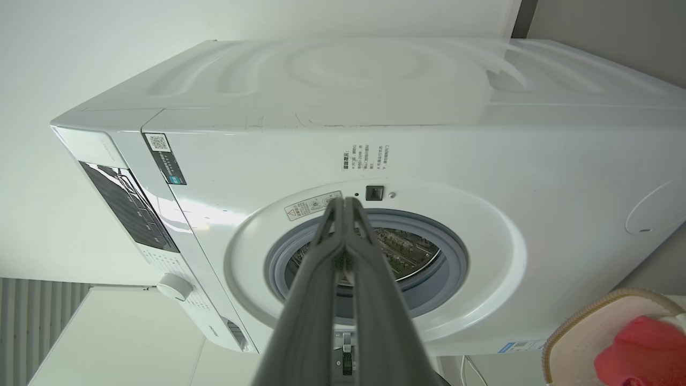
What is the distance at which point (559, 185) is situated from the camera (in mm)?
302

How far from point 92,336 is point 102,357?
146mm

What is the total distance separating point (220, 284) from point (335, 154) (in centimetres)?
32.3

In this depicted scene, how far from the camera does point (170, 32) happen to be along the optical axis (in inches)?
27.04

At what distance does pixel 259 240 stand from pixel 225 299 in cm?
17.3

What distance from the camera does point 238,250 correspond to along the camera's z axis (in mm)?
401

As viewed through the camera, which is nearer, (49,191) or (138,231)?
(138,231)

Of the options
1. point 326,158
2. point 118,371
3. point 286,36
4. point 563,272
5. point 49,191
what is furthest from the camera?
point 118,371

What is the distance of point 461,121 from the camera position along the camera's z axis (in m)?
0.26

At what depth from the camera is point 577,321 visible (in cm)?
40.4

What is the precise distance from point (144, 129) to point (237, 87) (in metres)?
0.13

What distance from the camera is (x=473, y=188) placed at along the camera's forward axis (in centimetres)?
30.4

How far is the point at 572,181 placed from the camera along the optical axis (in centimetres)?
29.8

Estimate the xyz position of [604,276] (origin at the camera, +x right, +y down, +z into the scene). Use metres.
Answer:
(0.450, 0.148, 0.428)

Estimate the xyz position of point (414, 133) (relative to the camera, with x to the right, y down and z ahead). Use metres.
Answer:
(0.072, -0.055, 0.261)

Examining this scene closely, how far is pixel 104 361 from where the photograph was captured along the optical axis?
1.19 meters

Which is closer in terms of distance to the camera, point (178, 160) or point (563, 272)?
point (178, 160)

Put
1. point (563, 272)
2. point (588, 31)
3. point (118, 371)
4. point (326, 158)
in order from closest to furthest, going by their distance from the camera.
point (326, 158) < point (563, 272) < point (588, 31) < point (118, 371)

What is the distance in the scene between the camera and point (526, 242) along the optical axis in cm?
36.3

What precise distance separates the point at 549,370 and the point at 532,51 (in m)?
0.63

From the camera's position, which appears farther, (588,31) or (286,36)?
(286,36)

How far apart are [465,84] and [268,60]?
0.33 metres

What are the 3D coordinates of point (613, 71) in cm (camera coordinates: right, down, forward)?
(46.8, -20.2, 42.7)
